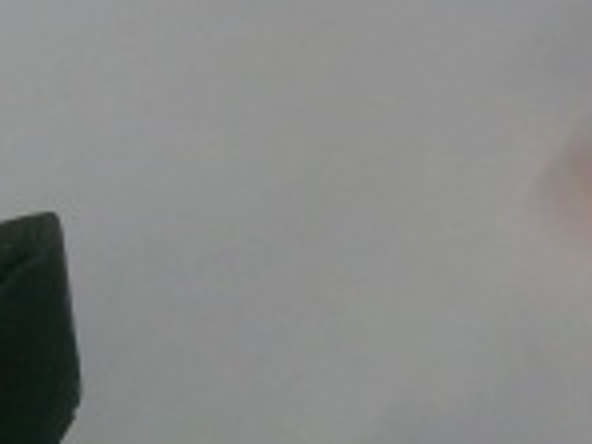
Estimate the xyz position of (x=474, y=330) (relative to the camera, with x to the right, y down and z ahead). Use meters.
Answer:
(0.038, 0.023, 0.183)

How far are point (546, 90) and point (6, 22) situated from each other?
165mm

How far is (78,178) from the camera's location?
220mm

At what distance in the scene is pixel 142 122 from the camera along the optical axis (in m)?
0.236

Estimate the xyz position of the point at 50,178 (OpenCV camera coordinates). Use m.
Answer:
(-0.059, -0.011, 0.220)

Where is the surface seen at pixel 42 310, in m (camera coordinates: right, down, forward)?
(-0.023, 0.008, 0.084)

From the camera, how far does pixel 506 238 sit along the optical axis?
20.2 cm

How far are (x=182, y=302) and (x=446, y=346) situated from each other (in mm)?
57

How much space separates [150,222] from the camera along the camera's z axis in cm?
20.8

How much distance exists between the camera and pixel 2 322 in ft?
0.255

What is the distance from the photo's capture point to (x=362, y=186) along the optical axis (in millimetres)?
217

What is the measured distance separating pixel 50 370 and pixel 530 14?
230 millimetres

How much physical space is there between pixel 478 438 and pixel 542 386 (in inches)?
0.74

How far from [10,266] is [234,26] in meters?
0.201

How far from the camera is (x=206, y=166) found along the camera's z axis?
223 mm

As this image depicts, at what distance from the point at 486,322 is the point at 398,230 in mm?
33

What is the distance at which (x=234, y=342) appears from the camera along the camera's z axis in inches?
7.17

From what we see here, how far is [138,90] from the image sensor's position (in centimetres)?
24.6
